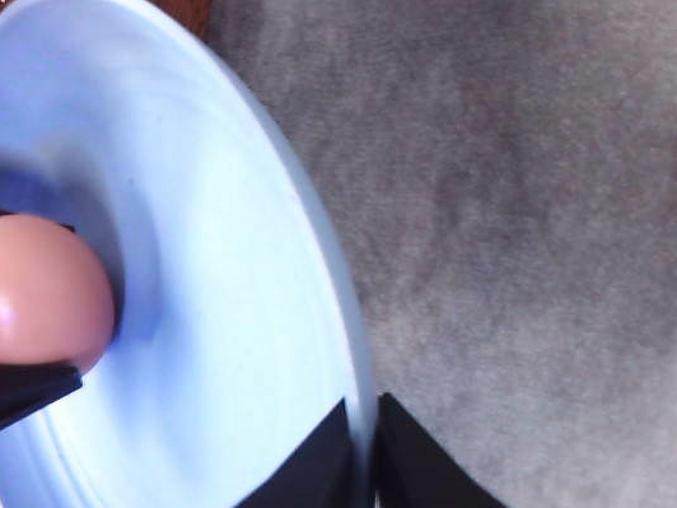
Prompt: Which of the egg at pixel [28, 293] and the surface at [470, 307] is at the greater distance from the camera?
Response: The surface at [470, 307]

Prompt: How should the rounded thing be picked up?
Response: Gently, with a light grip.

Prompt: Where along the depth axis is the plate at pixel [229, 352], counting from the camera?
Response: 16.3 cm

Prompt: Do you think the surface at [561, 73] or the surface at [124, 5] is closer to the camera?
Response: The surface at [124, 5]

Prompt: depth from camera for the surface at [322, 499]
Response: 7.8 cm

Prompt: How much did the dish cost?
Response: The photo doesn't show what the dish cost, so I can't tell.

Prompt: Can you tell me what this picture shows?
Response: A close-up of a pale blue dish with a smooth, rounded pinkish object in it, resting on a mottled grey surface, with dark gripper parts at the edges.

